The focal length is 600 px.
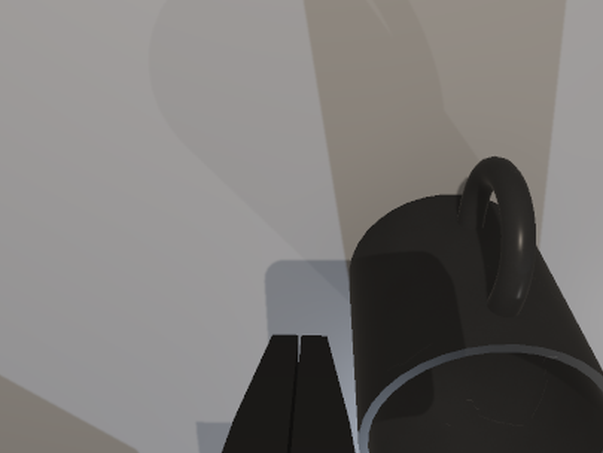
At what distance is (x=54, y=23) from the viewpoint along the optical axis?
20.9 cm

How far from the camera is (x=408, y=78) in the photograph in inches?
8.49

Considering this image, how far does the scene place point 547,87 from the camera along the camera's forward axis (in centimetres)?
21.6

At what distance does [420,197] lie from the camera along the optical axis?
9.59 inches

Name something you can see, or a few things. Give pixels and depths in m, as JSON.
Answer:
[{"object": "mug", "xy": [483, 403], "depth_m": 0.251}]

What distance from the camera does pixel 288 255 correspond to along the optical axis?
10.31 inches

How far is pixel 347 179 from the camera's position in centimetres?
24.0

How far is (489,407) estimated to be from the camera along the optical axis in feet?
0.815

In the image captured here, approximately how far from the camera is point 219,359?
298 millimetres

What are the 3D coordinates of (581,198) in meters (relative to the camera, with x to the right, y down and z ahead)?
(0.115, -0.012, 0.241)
